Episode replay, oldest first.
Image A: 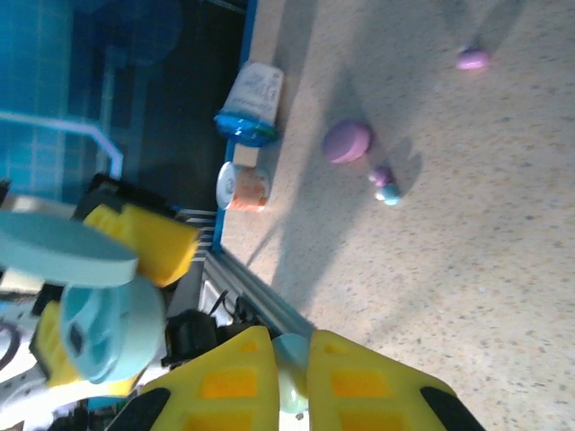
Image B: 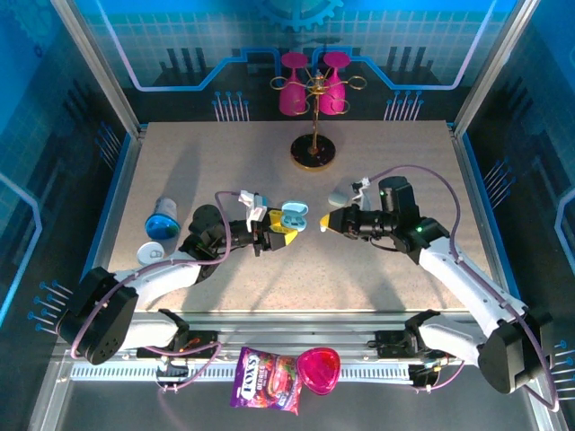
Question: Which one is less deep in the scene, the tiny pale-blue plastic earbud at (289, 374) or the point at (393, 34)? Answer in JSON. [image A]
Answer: {"answer": "tiny pale-blue plastic earbud at (289, 374)"}

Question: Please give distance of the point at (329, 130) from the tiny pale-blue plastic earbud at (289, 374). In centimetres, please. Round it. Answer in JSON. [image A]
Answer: {"answer_cm": 35}

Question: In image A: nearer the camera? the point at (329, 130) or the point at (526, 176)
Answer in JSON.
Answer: {"answer": "point at (526, 176)"}

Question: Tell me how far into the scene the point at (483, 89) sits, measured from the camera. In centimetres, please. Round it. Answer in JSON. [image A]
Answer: {"answer_cm": 27}

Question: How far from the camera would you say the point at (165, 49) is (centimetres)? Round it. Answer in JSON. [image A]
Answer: {"answer_cm": 67}

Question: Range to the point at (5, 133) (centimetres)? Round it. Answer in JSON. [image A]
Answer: {"answer_cm": 58}

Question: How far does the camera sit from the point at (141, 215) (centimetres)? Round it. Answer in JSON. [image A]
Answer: {"answer_cm": 15}

